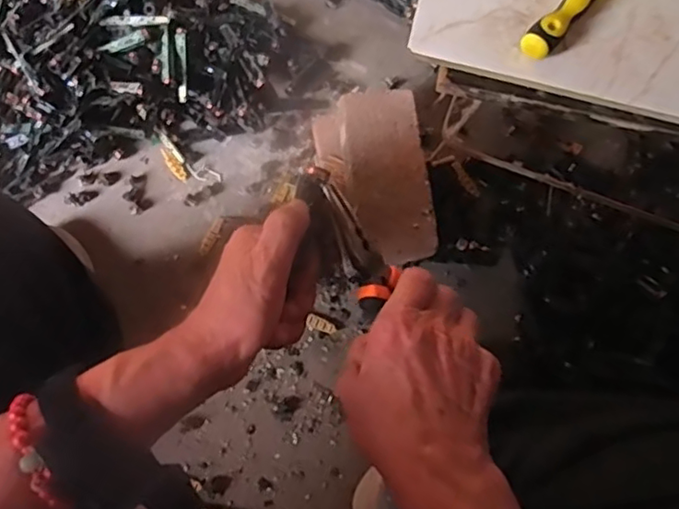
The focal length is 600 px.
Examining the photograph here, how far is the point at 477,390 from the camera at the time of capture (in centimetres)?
35.8

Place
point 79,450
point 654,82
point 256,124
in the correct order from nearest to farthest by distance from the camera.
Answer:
point 79,450 < point 654,82 < point 256,124

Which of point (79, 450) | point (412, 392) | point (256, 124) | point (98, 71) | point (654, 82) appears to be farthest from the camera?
point (256, 124)

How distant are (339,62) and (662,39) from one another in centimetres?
49.7

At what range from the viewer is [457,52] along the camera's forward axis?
42.1 centimetres

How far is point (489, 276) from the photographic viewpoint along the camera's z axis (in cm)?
84.0

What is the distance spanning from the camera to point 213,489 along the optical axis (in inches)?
29.39

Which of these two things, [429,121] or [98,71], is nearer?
[98,71]

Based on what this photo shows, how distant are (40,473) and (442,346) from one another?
0.728 feet

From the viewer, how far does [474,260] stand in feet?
2.758

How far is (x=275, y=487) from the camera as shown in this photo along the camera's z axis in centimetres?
75.9

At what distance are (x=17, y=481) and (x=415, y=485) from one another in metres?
0.196

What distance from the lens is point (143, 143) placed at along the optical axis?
2.645 feet

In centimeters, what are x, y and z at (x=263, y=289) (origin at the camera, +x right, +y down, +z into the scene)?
(-4.3, 1.8, 32.8)

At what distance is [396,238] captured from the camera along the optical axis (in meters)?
0.747

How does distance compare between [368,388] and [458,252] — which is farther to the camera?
[458,252]

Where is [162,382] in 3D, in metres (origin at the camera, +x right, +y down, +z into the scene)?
(-0.094, 0.066, 0.314)

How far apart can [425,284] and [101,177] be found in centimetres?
57.6

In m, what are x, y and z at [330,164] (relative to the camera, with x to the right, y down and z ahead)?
(-0.015, -0.122, 0.797)

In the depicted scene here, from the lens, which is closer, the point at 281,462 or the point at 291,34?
the point at 281,462

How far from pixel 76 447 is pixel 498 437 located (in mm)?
393

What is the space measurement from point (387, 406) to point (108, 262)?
56.7 centimetres

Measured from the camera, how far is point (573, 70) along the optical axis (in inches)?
16.91
